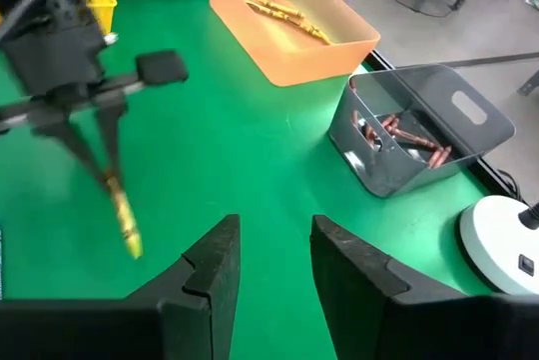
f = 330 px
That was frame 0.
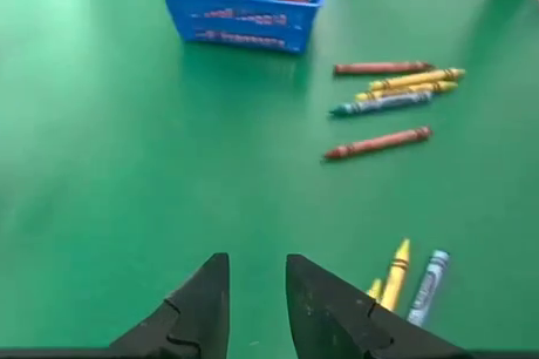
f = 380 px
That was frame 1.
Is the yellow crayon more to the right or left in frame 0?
left
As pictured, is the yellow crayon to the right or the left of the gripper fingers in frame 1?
right
